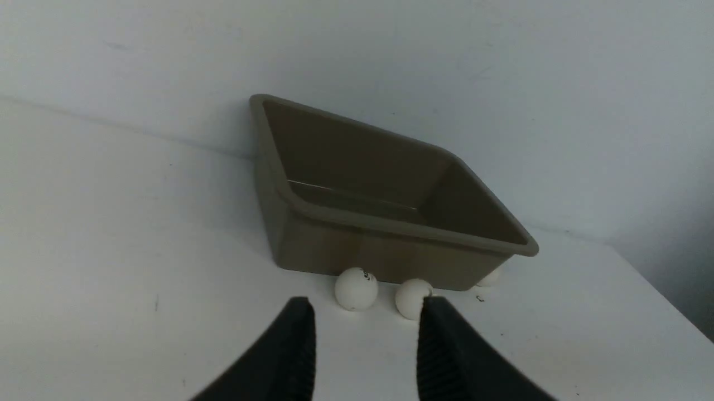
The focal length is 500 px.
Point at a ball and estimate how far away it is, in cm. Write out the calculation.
Pixel: (355, 285)
Edges: (334, 289), (377, 289)
Span in the image = 377 - 334 = 43 px
Real span: about 3.9 cm
Distance = focal length * real span / span in the image = 500 * 3.9 / 43 = 45.3 cm
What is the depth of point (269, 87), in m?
0.577
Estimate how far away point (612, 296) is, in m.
0.779
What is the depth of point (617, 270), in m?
0.885
